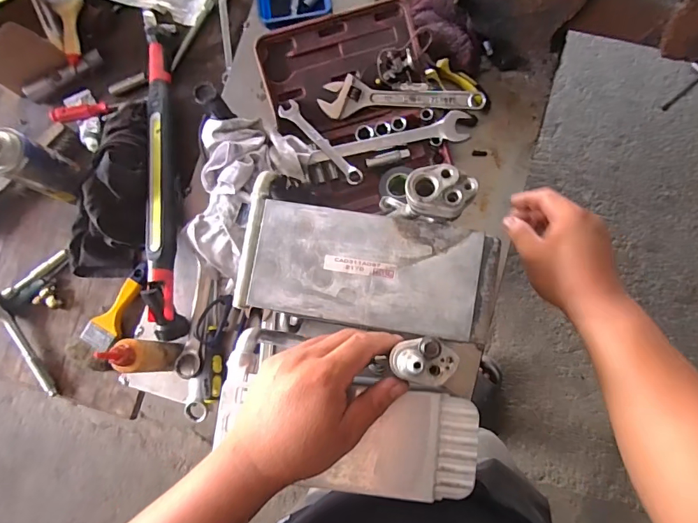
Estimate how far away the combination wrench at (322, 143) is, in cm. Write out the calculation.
Opposite edges: (282, 104), (361, 182)
True size across the view ≈ 16.3 cm
Apparent size = √((361 - 282)² + (182 - 104)²) = 111 px
Focal length ≈ 420 px
Depth = focal length × true size / apparent size = 420 × 16.3 / 111 = 61.7 cm
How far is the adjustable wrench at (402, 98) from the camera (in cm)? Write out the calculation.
Opposite edges: (316, 101), (481, 92)
True size across the view ≈ 24.5 cm
Apparent size = √((481 - 316)² + (101 - 92)²) = 165 px
Depth = focal length × true size / apparent size = 420 × 24.5 / 165 = 62.4 cm
